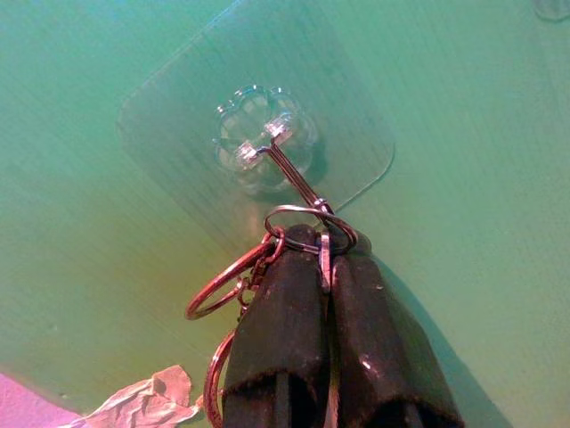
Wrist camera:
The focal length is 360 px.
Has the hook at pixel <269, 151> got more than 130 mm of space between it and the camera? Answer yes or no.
No.
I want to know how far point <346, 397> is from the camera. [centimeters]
6.2
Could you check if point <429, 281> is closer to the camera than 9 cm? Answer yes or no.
No.
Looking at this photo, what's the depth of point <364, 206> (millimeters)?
106
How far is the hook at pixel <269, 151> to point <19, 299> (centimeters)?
8.8
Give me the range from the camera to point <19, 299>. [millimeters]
108
